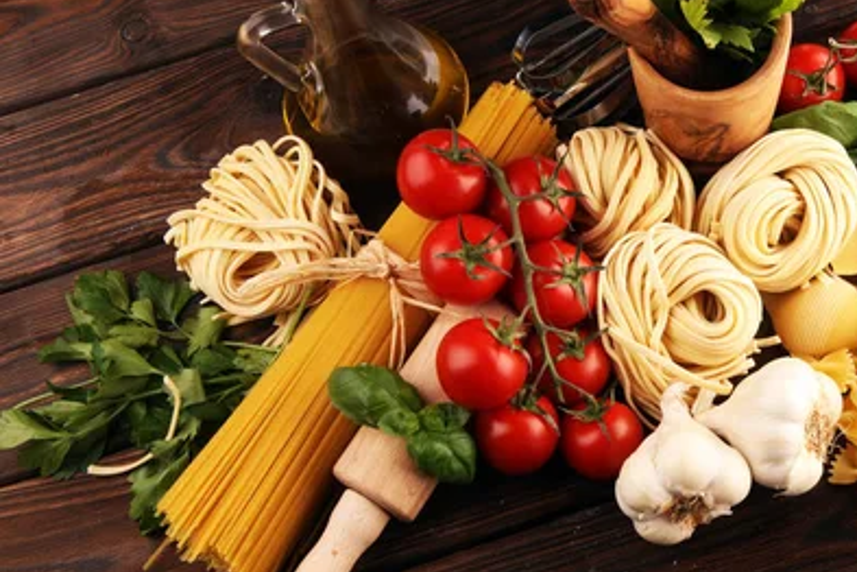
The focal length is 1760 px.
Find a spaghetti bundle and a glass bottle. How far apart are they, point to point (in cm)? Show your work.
Spaghetti bundle: at (295, 400), depth ≈ 73.2 cm
Glass bottle: at (347, 53), depth ≈ 73.9 cm
Difference in the image plane ≈ 14.7 cm
Depth difference = 73.9 − 73.2 = 0.7 cm
Total distance = √(difference in the image plane² + depth difference²) = √(14.7² + 0.7²) = 14.7 cm
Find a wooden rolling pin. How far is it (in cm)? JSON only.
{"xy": [373, 485], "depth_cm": 72.3}
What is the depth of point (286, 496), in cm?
73.0
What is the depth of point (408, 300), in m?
0.745
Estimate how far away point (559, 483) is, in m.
0.766
